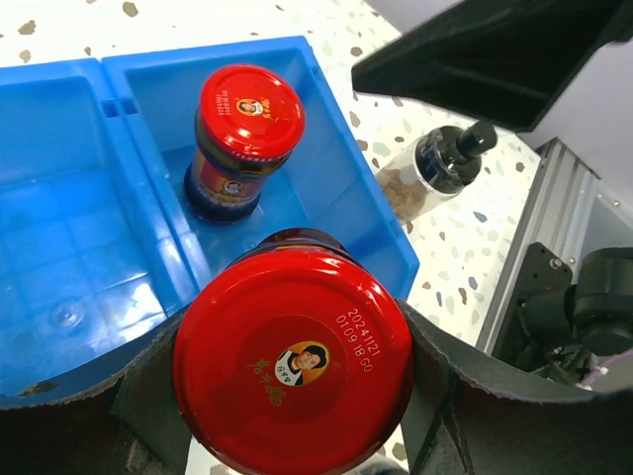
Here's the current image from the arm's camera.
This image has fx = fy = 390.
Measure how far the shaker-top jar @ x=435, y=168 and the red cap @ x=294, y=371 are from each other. 27.0cm
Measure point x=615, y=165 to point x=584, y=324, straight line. 34.1cm
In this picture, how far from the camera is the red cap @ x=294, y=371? 10.1cm
